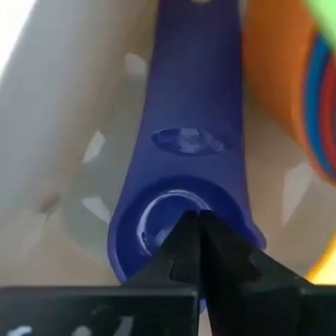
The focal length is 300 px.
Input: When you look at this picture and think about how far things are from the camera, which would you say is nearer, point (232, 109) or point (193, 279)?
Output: Point (193, 279)
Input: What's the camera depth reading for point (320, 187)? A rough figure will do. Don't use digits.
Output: Seventeen centimetres
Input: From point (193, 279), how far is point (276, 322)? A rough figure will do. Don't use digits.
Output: Two centimetres
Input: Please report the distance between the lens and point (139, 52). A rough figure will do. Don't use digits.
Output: Fourteen centimetres
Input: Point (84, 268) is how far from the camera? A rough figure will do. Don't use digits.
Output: Fourteen centimetres
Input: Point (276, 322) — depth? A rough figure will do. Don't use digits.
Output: Five centimetres
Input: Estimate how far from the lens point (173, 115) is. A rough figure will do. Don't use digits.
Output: Fourteen centimetres
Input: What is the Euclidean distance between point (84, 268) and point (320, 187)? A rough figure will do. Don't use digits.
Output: Thirteen centimetres
